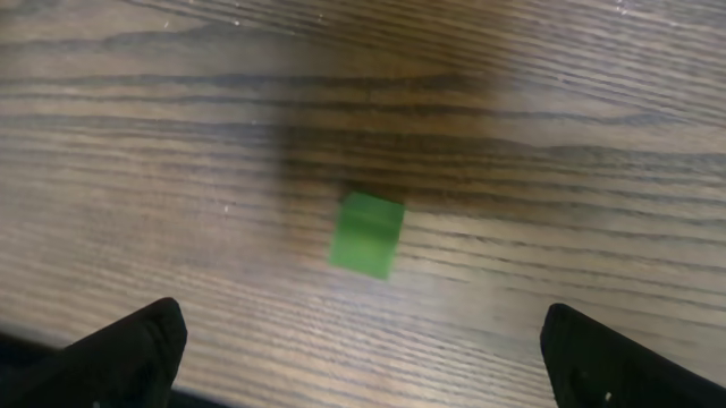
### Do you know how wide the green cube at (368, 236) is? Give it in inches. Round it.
~1 inch.

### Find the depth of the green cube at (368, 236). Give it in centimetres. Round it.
~15 centimetres.

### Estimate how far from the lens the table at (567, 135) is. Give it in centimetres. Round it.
~15 centimetres.

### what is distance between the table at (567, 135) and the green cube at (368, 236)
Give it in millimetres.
~90 millimetres.

